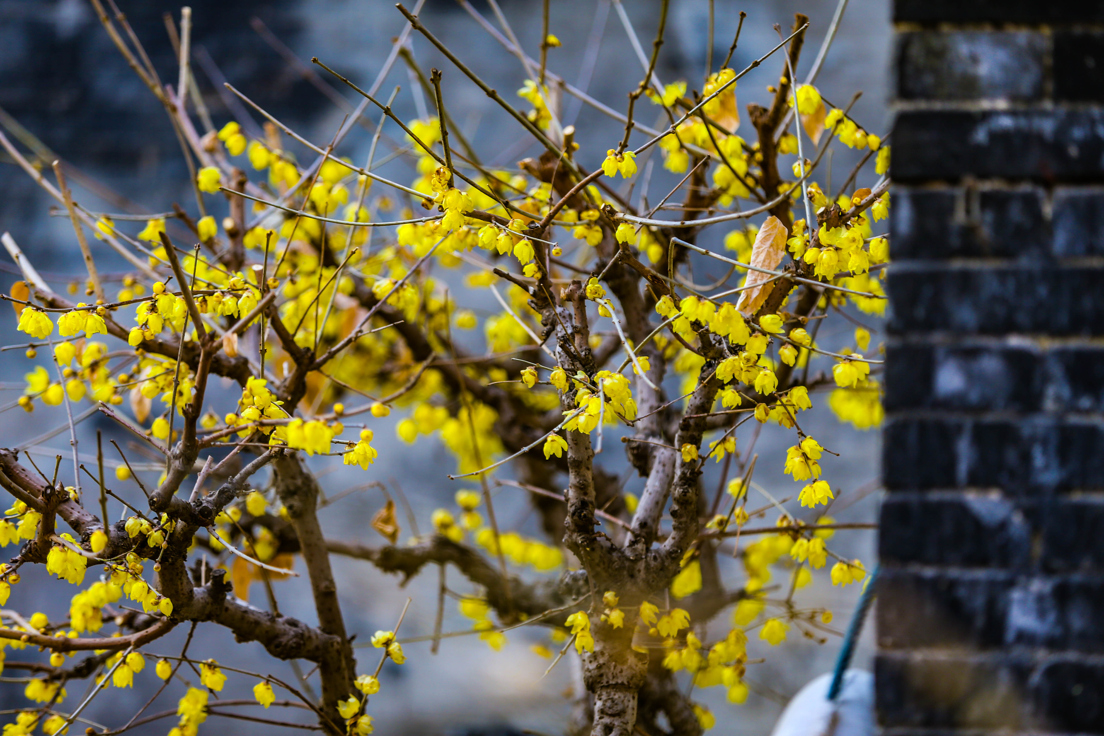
Estimate the camera's range to the dark gray brick at (x=963, y=377). In millimetres, please.
759 mm.
